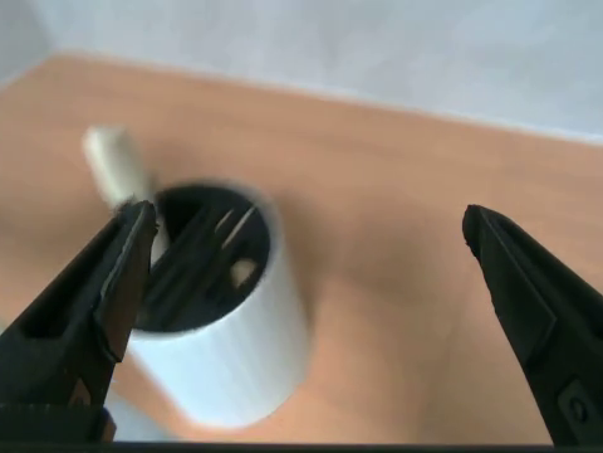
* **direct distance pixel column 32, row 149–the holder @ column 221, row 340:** 79 centimetres.
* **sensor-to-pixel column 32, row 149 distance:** 83 centimetres.
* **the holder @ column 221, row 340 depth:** 29 centimetres.
